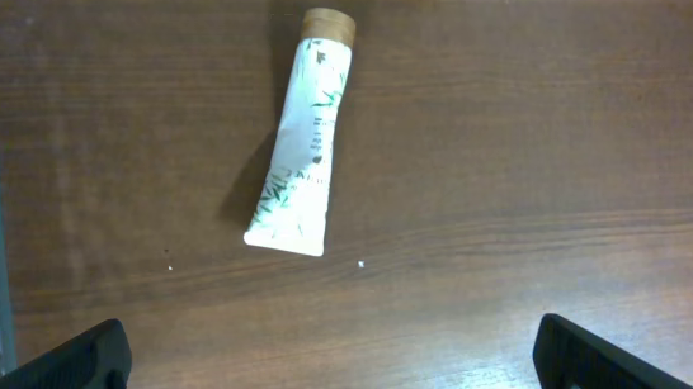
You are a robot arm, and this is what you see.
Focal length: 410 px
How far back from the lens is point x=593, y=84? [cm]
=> Approx. 47.3 cm
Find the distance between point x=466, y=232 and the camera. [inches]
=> Approx. 16.8 in
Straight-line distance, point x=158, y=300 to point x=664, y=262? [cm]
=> Approx. 55.0 cm
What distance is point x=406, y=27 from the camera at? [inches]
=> Approx. 16.6 in
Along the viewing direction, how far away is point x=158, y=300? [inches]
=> Approx. 13.8 in
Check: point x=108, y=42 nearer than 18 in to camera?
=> Yep
